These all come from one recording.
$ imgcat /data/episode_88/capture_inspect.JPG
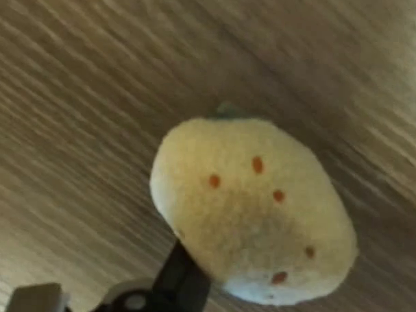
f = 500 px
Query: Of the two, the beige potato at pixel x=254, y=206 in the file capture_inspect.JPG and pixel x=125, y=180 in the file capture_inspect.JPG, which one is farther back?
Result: That's pixel x=125, y=180 in the file capture_inspect.JPG.
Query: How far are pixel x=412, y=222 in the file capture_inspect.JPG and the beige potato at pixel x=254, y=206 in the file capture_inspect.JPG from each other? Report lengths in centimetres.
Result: roughly 5.6 centimetres
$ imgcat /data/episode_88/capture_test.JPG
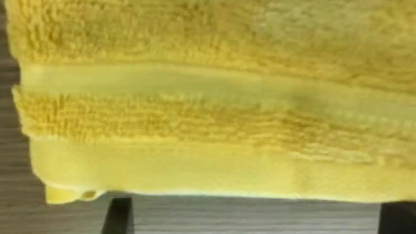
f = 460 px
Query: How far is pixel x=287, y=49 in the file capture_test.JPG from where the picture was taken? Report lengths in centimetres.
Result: I'd estimate 13.4 centimetres.
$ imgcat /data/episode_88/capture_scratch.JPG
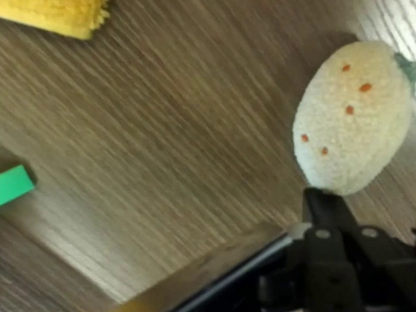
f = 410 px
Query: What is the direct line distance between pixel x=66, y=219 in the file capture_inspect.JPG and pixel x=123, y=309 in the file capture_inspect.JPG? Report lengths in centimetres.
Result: roughly 5.6 centimetres
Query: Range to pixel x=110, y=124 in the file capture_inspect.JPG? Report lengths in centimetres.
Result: About 14.8 centimetres.
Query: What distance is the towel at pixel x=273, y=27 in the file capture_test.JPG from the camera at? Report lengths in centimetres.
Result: 13.2 centimetres.
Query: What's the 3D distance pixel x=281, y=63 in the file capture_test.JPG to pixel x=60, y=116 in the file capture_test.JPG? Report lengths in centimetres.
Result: They're about 6.6 centimetres apart.
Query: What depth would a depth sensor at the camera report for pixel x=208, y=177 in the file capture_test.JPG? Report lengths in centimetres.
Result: 14.1 centimetres or so.
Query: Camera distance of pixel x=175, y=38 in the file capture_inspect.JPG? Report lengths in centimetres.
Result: I'd say 14.0 centimetres.
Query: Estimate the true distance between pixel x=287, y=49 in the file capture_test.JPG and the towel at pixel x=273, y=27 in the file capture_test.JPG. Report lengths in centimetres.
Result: It comes to 0.8 centimetres.
